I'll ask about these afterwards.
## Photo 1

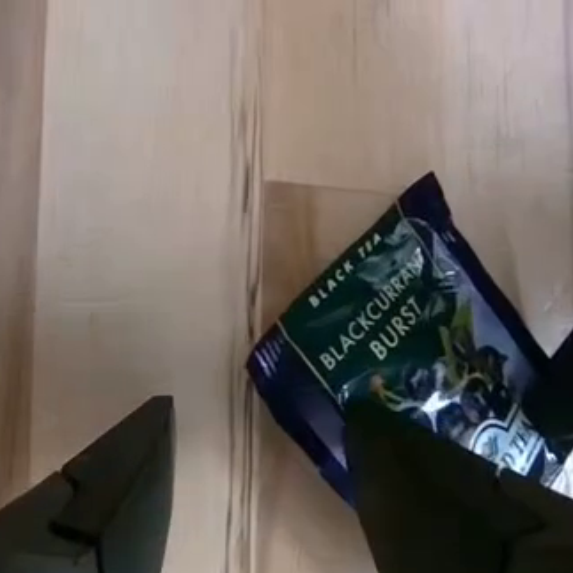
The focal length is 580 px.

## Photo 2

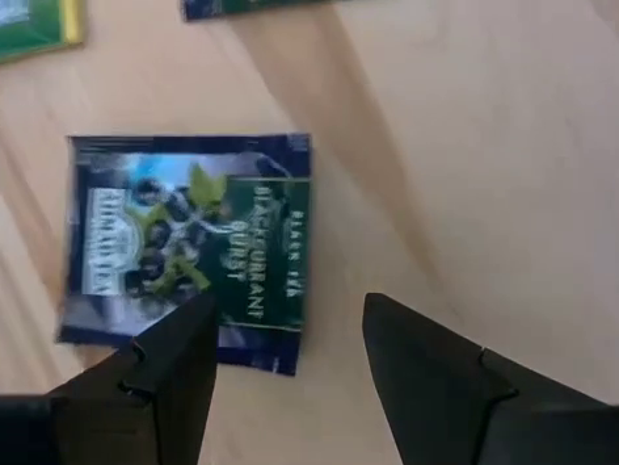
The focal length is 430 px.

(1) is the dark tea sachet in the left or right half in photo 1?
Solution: Right
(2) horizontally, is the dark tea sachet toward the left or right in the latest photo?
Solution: Left
